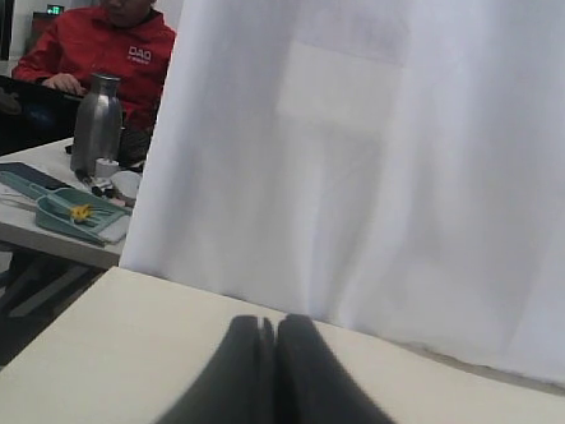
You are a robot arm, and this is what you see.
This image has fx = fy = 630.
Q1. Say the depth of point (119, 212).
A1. around 0.846 metres

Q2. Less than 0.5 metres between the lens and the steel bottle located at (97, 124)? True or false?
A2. false

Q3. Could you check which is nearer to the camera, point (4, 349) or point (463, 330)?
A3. point (4, 349)

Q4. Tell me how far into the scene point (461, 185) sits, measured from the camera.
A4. around 0.612 metres

